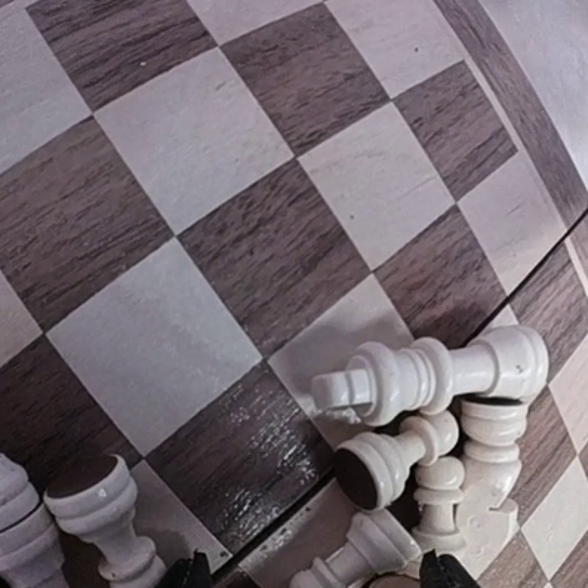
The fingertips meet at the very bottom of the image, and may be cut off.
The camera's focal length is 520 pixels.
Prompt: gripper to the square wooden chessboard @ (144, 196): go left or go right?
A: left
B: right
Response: A

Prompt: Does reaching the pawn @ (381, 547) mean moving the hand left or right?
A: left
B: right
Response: B

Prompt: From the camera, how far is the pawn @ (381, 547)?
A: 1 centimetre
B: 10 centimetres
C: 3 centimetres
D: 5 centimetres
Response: B

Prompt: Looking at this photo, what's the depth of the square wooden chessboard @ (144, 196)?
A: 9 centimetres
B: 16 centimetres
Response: A

